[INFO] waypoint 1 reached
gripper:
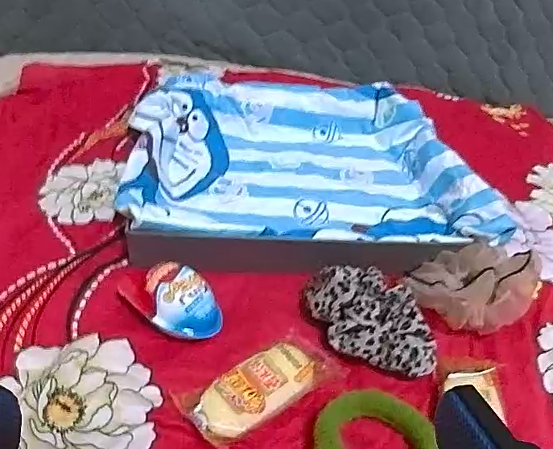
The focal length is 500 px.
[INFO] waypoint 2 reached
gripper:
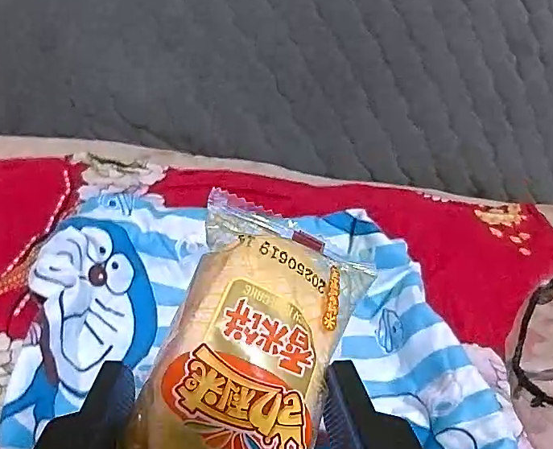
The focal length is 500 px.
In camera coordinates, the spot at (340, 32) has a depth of 62 cm.
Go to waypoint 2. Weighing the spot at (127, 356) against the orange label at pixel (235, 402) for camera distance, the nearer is the orange label at pixel (235, 402).
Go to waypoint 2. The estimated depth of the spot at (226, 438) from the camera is 9 cm.
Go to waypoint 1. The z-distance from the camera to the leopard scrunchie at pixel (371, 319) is 33 cm.
